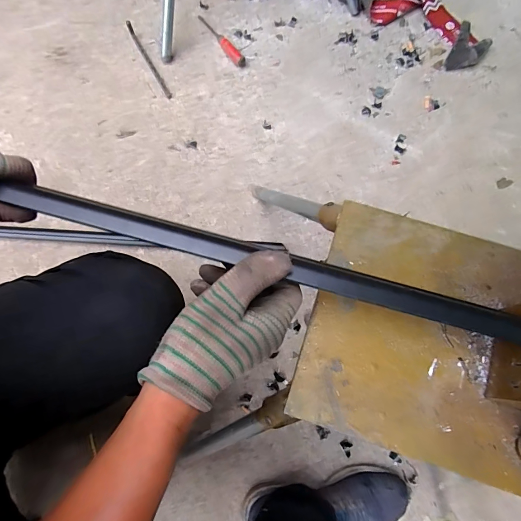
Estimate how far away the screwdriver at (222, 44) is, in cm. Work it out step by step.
Opposite edges: (198, 15), (245, 66)
Real size parallel to the image plane ~ 17.5 cm
Apparent size = sqrt((245 - 198)**2 + (66 - 15)**2) = 69 px
Focal length ~ 350 px
Depth = focal length * real size / apparent size = 350 * 17.5 / 69 = 88.8 cm
